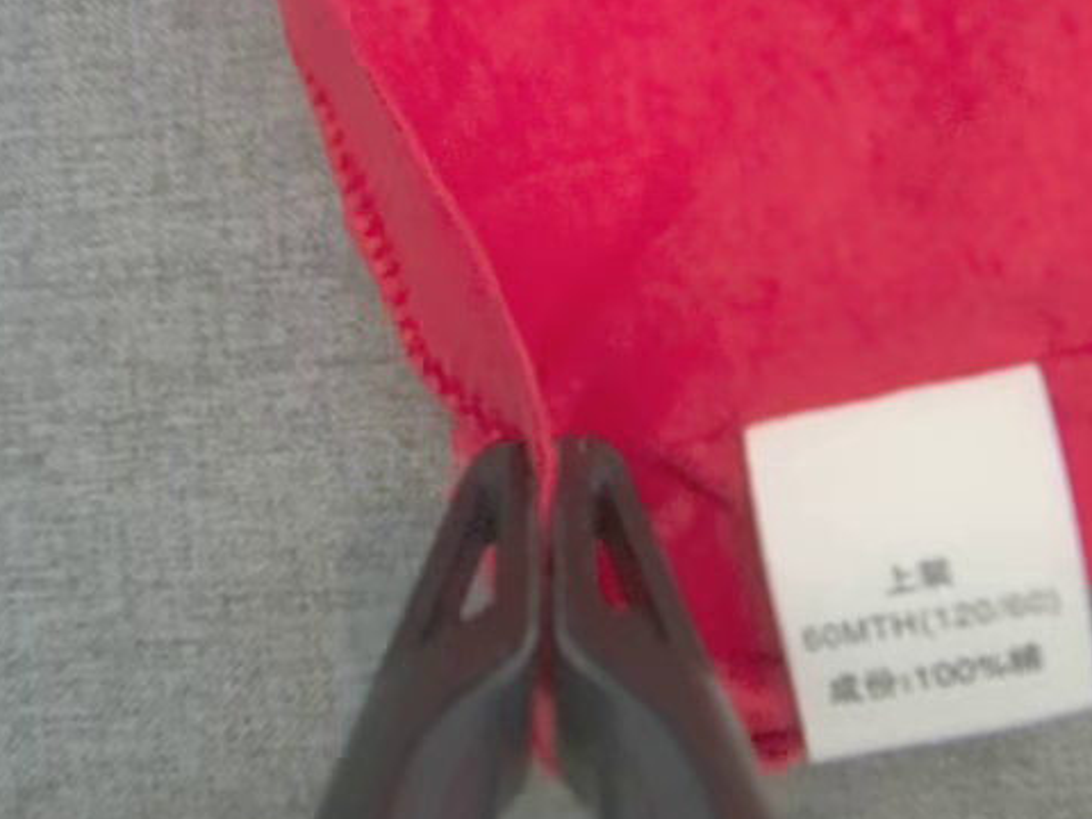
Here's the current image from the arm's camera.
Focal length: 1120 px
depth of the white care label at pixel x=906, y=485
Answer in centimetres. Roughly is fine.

10

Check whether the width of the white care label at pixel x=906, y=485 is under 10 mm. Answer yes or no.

no

